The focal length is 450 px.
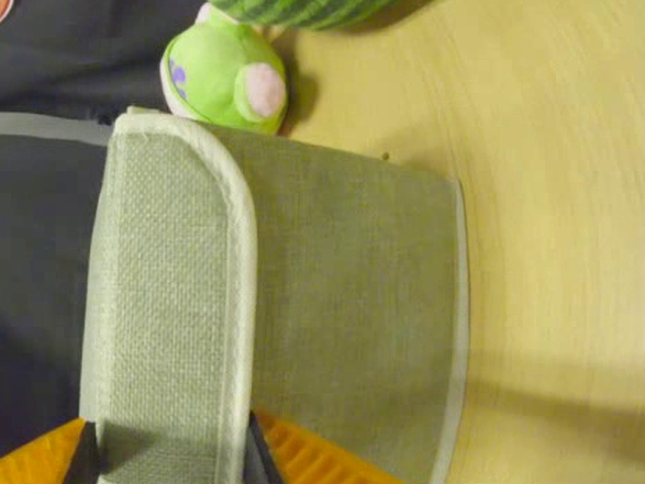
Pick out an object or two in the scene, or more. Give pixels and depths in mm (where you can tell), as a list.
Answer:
- small green plush toy [225,74]: 351 mm
- wooden table [617,185]
- storage box [353,310]: 161 mm

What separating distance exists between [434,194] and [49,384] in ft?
2.849

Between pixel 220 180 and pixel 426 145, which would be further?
pixel 426 145

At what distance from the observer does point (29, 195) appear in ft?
2.435

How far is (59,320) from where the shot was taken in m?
0.754

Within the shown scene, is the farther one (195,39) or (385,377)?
(195,39)

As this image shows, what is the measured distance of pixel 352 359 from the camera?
0.160 m

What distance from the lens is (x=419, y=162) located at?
264 millimetres

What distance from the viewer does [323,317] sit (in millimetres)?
153

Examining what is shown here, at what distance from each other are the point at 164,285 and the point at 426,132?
198 mm

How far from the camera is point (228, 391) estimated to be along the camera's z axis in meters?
0.123

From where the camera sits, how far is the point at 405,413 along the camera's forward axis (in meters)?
0.175

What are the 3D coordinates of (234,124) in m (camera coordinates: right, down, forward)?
(-0.073, -0.117, 0.374)

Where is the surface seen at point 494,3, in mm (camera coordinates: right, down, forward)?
(112, -142, 201)

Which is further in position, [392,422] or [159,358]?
[392,422]

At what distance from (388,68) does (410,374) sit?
228 millimetres

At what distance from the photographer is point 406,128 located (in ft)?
0.906

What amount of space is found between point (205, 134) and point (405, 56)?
20.6 cm
